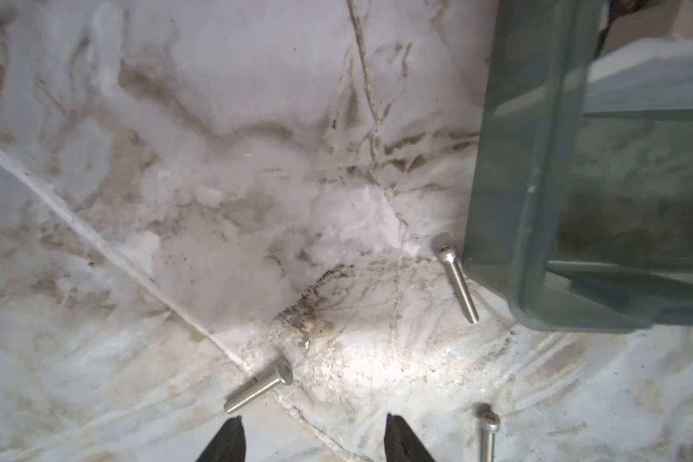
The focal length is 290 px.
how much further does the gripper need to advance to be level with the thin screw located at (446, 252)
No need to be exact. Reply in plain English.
5 centimeters more.

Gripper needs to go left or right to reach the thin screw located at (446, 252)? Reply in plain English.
Right!

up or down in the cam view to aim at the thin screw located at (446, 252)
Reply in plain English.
Direction: up.

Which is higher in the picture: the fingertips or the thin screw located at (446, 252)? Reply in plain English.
The thin screw located at (446, 252) is higher in the picture.

